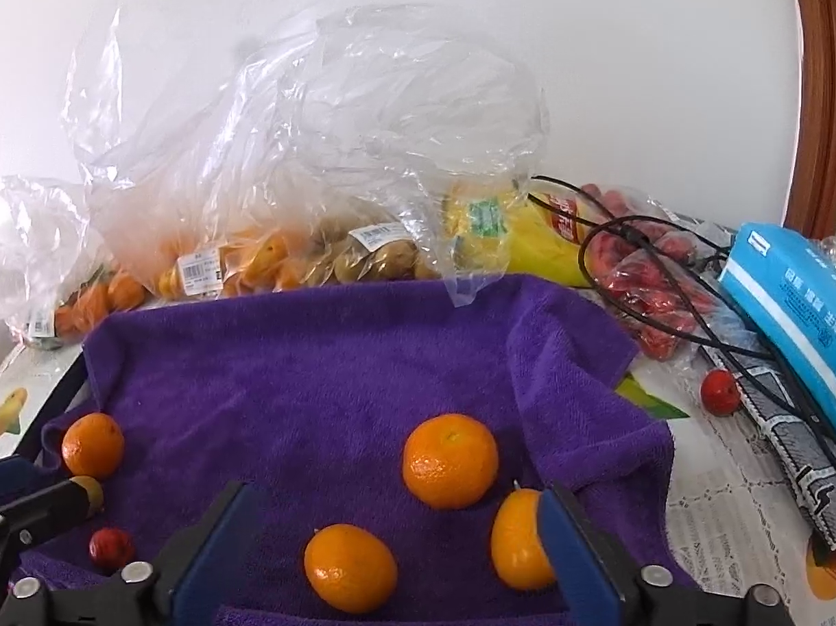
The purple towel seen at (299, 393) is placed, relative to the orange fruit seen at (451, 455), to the left in this shot.
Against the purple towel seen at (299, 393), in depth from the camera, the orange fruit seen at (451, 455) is closer.
